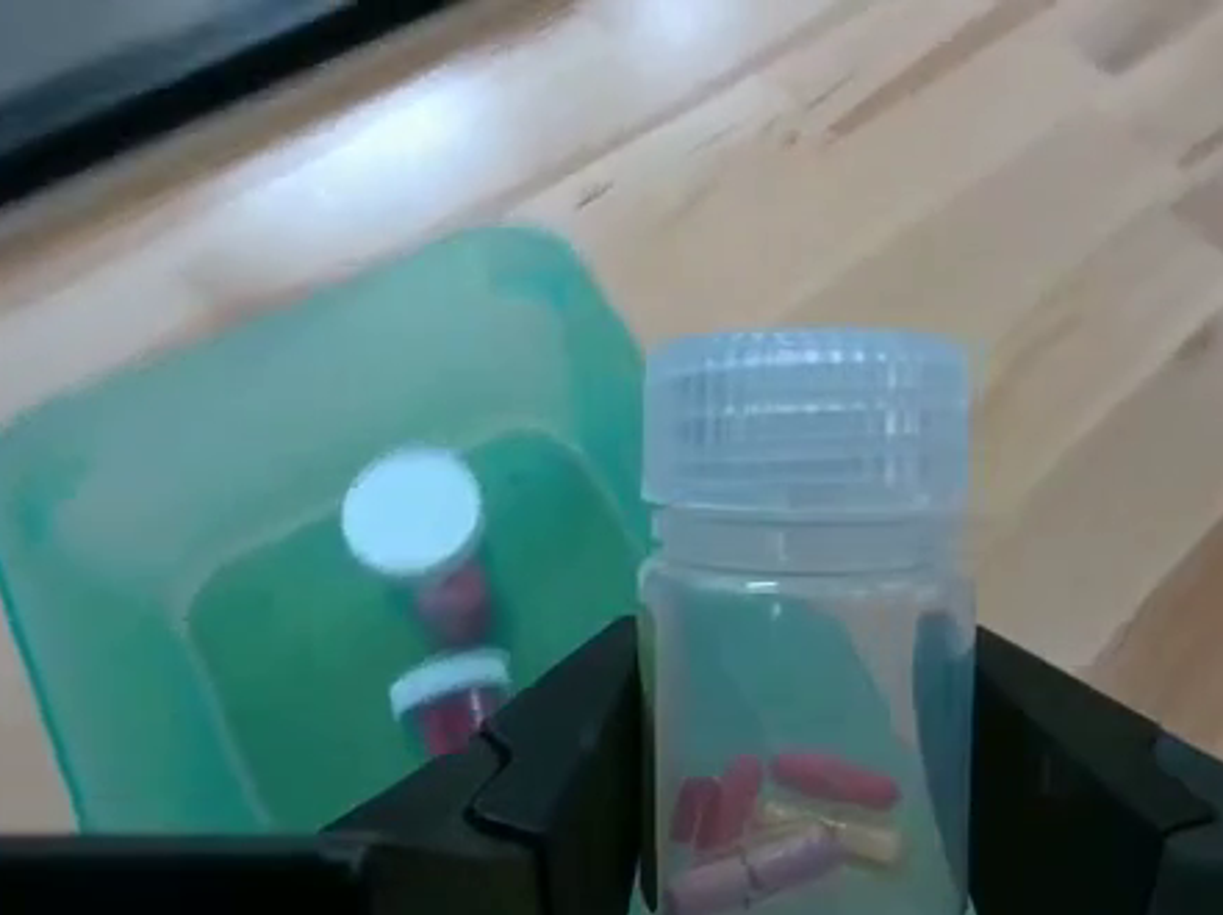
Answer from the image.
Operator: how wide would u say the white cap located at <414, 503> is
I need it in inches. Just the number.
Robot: 1.1
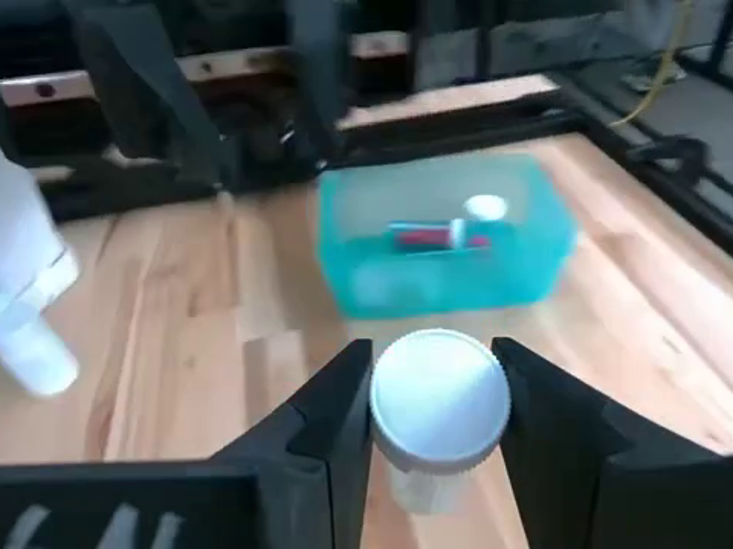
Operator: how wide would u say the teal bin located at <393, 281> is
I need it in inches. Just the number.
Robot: 7.1
